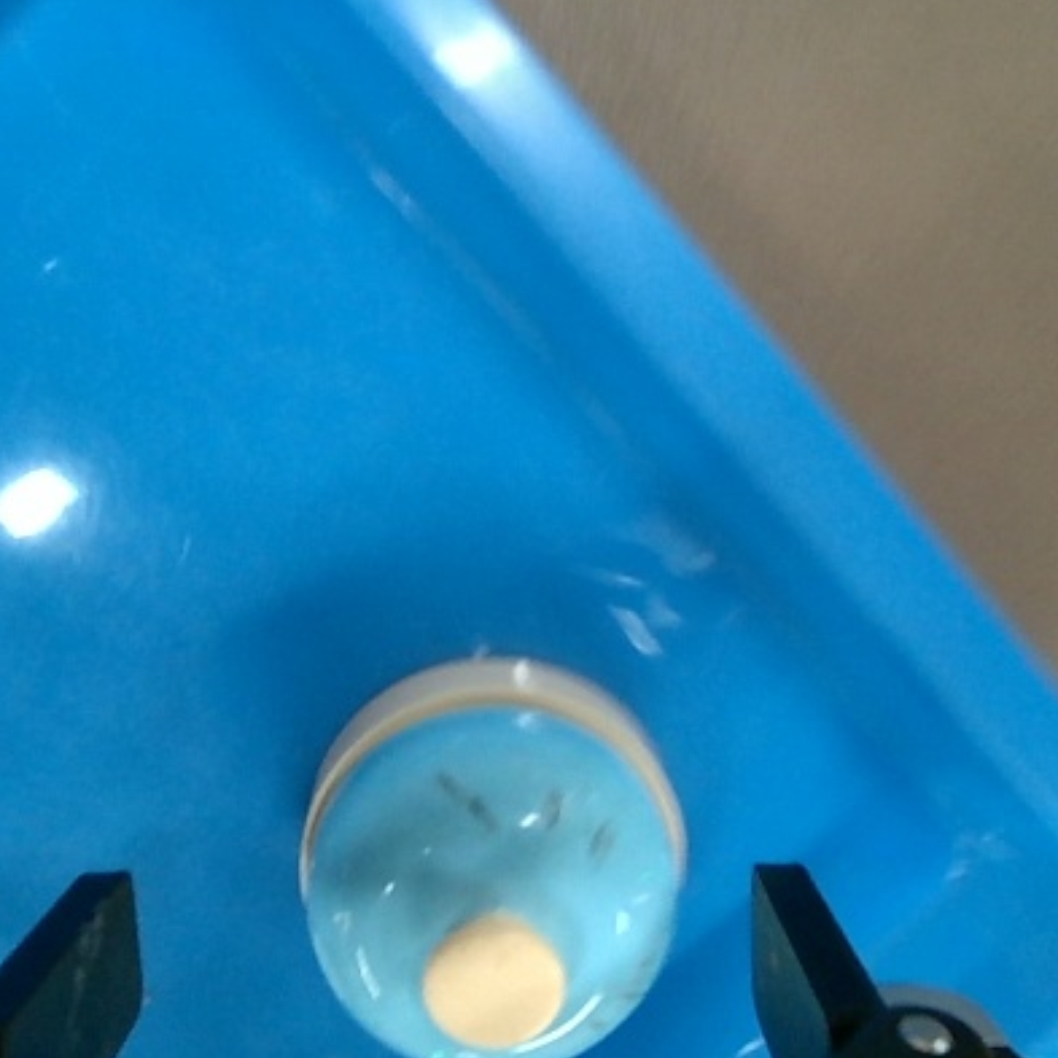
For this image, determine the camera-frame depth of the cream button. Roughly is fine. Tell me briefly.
Around 15 centimetres.
